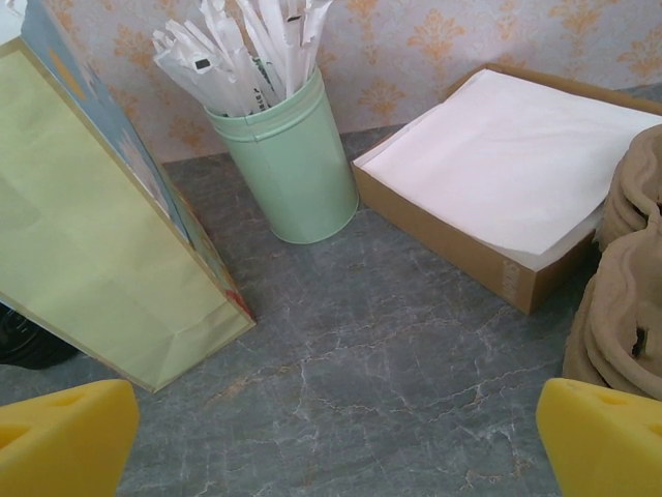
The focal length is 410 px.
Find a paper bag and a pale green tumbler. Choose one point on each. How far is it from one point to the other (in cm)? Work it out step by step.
Paper bag: pixel (111, 264), depth ≈ 26.7 cm
Pale green tumbler: pixel (286, 150), depth ≈ 33.9 cm
Offset across the image ≈ 14.1 cm
Depth offset = 33.9 − 26.7 = 7.2 cm
Straight-line distance = √(offset across the image² + depth offset²) = √(14.1² + 7.2²) = 15.8 cm
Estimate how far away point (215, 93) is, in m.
0.29
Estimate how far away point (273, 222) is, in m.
0.42
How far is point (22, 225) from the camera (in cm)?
22.7
